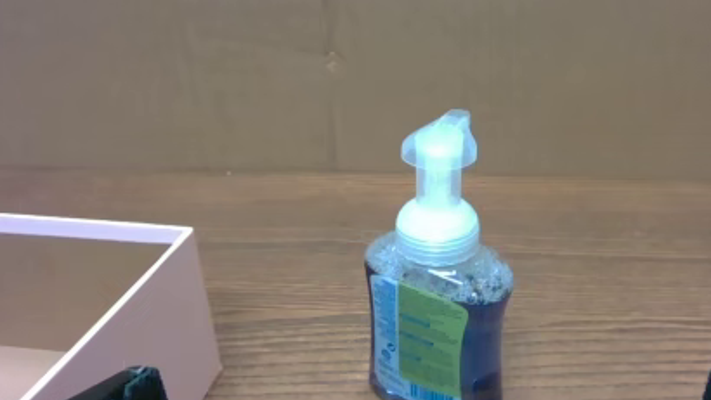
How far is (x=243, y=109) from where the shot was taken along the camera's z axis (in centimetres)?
62.9

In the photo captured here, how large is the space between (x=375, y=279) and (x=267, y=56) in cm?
37.0

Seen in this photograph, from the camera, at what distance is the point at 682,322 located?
0.377 metres

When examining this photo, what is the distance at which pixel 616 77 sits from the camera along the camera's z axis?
0.552 meters

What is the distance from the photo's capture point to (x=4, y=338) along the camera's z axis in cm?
40.1

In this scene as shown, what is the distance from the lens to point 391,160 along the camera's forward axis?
63.1 cm

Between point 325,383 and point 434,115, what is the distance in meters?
0.338

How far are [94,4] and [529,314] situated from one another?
520mm

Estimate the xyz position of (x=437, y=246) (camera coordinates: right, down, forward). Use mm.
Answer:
(41, 23, 271)

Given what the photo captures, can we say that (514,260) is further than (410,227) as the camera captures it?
Yes

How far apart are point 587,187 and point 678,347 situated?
0.253 metres

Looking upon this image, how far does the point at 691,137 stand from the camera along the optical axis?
1.864 feet

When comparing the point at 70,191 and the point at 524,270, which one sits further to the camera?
the point at 70,191

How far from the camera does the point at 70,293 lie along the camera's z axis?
1.196 feet

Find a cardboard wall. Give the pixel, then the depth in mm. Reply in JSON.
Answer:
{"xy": [571, 26], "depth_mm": 538}

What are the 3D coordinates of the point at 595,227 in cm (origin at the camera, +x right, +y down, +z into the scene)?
(22.5, 2.6, 50.2)

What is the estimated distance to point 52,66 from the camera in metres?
0.637

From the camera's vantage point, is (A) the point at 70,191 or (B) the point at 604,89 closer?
(B) the point at 604,89
